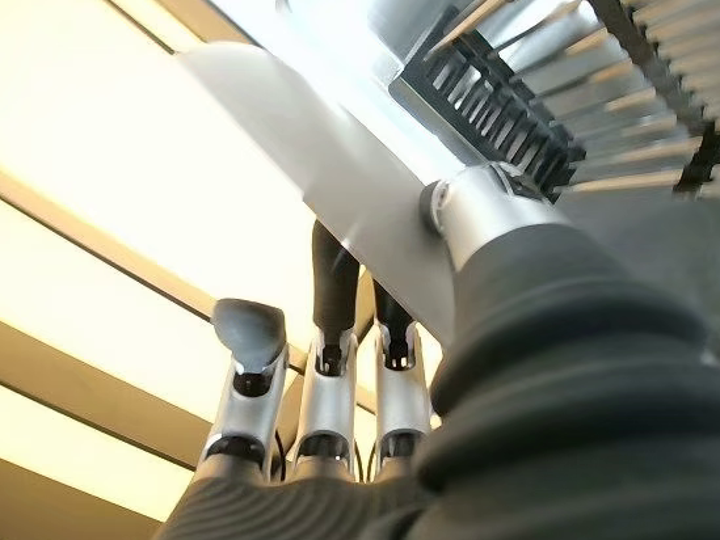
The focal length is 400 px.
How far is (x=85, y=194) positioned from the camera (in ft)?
1.363

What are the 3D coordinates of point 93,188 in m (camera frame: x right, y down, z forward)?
(-0.272, -0.084, 0.416)

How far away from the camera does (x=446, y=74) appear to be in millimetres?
351

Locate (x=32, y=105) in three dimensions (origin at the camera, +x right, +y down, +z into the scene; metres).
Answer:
(-0.316, -0.159, 0.391)

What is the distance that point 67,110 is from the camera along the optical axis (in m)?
0.399

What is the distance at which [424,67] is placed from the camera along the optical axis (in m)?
0.348

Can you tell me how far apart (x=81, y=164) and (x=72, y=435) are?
291mm

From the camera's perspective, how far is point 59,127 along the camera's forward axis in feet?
1.312

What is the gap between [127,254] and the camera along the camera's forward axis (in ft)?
1.420

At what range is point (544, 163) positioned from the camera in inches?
15.27

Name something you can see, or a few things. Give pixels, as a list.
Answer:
- plate (329, 173)

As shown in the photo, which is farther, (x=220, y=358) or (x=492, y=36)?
(x=220, y=358)

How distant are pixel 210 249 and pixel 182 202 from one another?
58mm

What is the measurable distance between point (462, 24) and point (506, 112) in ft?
0.272

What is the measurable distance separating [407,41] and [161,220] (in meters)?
0.304

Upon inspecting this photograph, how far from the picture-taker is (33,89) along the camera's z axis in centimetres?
38.9
